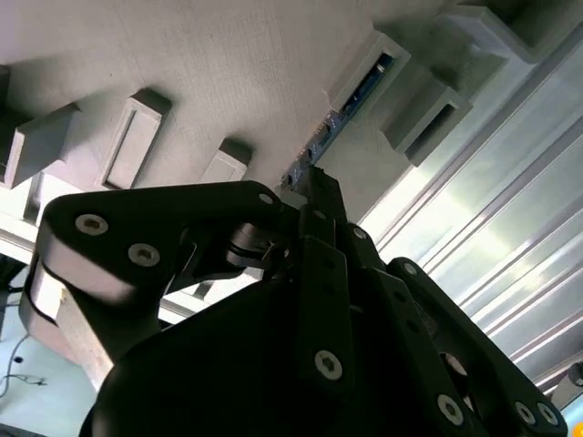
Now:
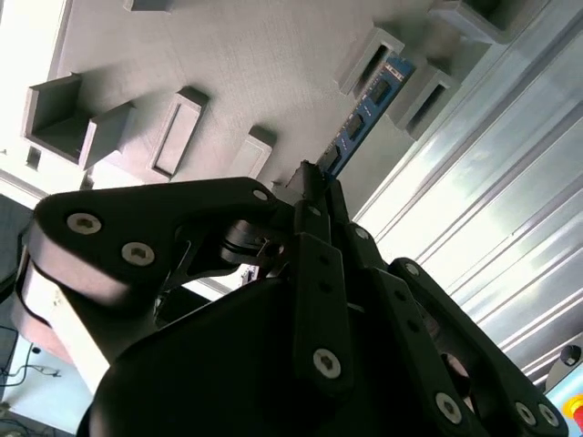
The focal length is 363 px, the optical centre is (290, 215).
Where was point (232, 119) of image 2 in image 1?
[197, 132]
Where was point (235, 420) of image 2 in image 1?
on the gripper
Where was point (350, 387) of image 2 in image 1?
on the gripper
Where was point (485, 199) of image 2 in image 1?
[491, 211]
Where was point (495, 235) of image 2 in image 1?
[500, 249]
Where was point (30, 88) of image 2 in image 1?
out of view
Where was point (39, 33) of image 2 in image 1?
out of view
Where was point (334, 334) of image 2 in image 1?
on the gripper
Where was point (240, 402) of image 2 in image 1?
on the gripper
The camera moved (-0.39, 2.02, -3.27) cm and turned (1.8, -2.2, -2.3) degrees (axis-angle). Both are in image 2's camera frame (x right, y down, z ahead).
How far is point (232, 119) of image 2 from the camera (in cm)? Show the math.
Same point in image 1: (197, 132)
Lens distortion: small
Corrected for the turn = (197, 132) rotated by (-1.8, 2.2, 2.3) degrees = (215, 141)
Parallax in y = 141 - 119 = 22 px
Pixels from centre = 141 - 215 = -74 px
Depth = (focal length · move down - pixels from centre · move ahead) / parallax = (363 · 2.02 - (-74) · (-3.27)) / 22 = (733.26 - 241.98) / 22 = 491.28 / 22 = 22.3 cm
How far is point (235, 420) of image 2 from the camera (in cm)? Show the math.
Same point in image 1: it moves with the camera, so can't triangulate
Depth ≈ 5.8 cm
